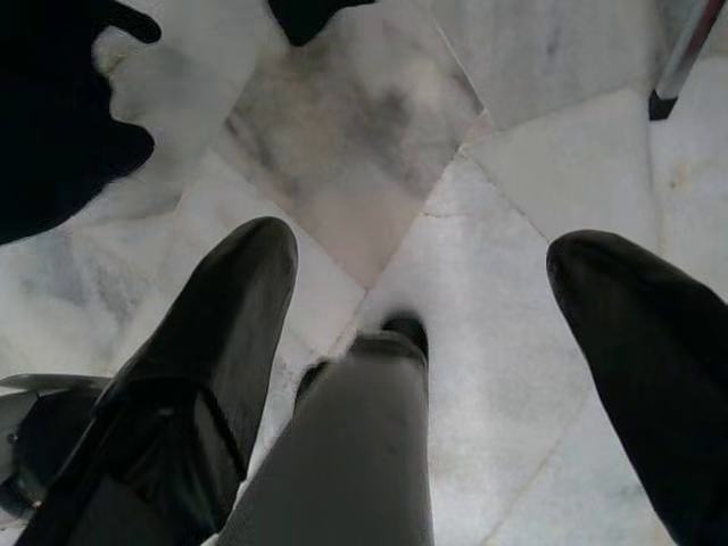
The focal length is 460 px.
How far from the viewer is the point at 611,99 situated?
58.7 cm

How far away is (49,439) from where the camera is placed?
0.307 m

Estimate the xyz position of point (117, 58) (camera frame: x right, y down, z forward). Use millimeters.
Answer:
(-369, -309, 690)

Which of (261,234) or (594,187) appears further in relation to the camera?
(594,187)

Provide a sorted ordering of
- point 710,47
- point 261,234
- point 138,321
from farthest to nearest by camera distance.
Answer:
point 138,321 > point 710,47 > point 261,234

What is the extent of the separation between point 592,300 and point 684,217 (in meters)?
0.617

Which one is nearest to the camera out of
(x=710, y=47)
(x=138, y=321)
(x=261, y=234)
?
(x=261, y=234)

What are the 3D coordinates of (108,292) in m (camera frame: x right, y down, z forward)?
(-0.385, 0.042, 0.693)

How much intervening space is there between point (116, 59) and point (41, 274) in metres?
0.347

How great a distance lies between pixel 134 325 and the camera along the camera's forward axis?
2.257 feet

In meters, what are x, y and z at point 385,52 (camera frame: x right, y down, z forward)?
(0.028, -0.288, 0.627)

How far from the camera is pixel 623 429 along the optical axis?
0.256 ft

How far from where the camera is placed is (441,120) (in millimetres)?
617

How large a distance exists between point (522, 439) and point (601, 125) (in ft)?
1.380

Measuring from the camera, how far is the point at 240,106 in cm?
65.8

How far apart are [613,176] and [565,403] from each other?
0.298 m

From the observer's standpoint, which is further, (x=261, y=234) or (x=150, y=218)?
(x=150, y=218)

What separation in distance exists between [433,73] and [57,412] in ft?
1.832

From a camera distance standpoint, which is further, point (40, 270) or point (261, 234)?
point (40, 270)

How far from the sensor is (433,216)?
2.032 feet

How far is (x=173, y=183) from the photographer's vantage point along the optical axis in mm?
674

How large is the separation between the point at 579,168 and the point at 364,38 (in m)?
0.336

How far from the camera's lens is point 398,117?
625 millimetres
